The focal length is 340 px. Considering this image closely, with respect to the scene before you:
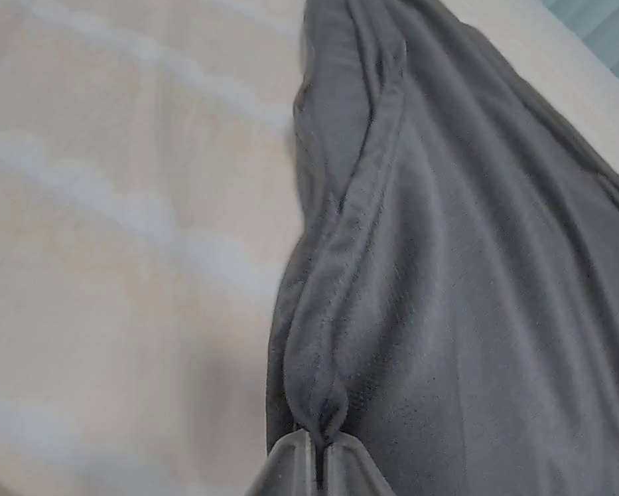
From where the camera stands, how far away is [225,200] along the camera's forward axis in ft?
0.398

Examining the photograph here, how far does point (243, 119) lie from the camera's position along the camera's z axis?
140mm

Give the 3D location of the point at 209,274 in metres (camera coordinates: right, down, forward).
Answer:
(-0.032, 0.008, 0.108)

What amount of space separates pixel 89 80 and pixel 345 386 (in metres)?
0.158

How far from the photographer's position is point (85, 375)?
0.277 ft

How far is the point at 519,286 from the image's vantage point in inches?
6.37

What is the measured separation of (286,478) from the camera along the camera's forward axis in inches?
2.60

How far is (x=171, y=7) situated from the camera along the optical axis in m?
0.157

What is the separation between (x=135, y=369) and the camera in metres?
0.089

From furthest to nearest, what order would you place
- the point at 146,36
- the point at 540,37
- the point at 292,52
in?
the point at 540,37 → the point at 292,52 → the point at 146,36

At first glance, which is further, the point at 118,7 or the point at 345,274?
the point at 118,7

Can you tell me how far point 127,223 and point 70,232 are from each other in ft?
0.062

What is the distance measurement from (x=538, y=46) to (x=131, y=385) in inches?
25.15

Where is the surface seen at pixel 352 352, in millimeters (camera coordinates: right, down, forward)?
(15, 36, 114)

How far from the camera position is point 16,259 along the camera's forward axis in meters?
0.088

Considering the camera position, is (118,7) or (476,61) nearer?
(118,7)

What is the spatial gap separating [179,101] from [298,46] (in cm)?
8.7

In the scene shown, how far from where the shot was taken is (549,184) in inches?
8.08

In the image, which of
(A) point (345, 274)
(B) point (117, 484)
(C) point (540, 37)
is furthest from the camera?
(C) point (540, 37)

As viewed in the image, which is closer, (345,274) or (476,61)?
(345,274)

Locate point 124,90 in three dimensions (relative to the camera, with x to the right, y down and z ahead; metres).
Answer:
(-0.076, -0.065, 0.125)

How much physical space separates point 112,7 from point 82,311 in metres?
0.158

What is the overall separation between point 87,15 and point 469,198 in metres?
0.218
